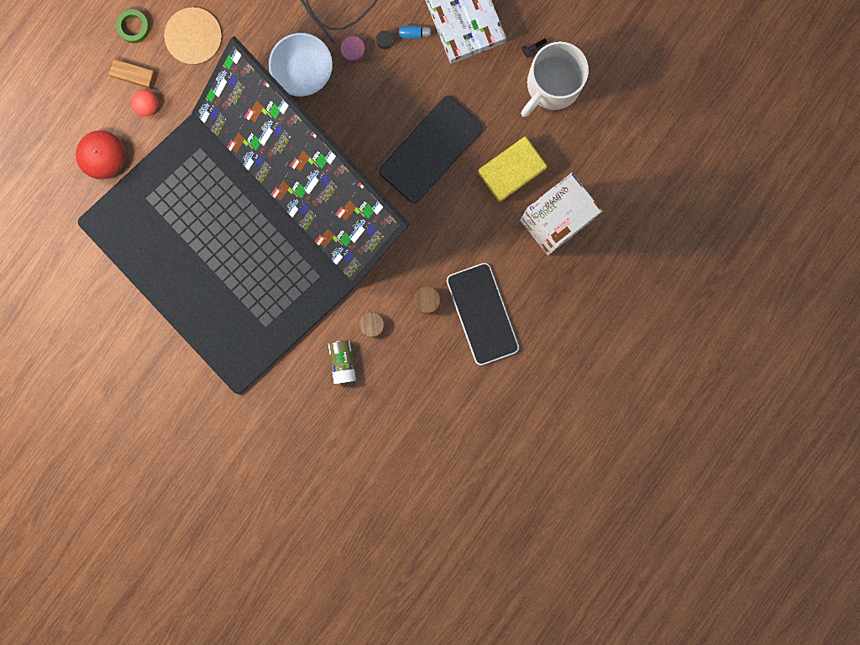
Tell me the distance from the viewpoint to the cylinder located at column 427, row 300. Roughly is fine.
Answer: Approximately 2.5 m.
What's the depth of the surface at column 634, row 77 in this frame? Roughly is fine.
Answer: Approximately 2.5 m.
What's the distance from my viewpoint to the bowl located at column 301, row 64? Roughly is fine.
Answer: Approximately 2.5 m.
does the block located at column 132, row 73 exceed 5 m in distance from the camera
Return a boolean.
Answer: False
